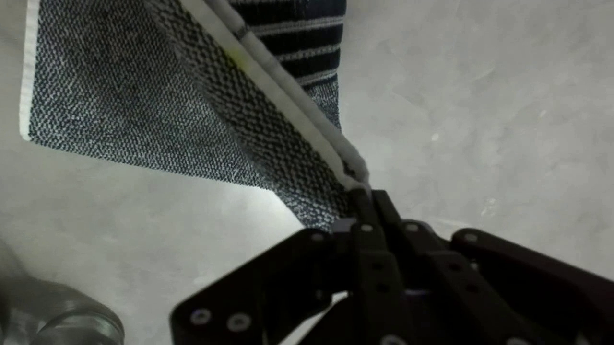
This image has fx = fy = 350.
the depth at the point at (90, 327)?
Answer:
346 millimetres
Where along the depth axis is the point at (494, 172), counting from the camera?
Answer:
387 millimetres
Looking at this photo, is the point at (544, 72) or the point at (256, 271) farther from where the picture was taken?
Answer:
The point at (544, 72)
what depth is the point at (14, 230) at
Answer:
315 millimetres
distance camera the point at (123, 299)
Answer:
355 millimetres
